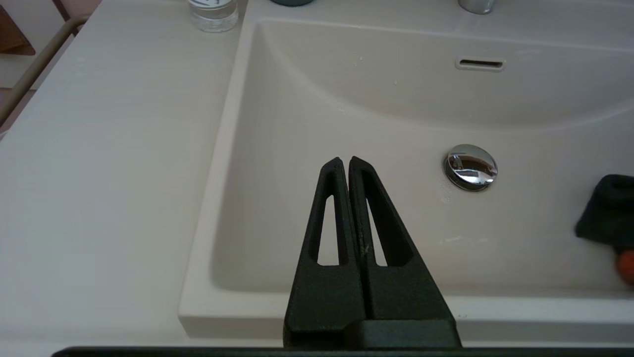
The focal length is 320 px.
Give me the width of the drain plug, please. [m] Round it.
0.07
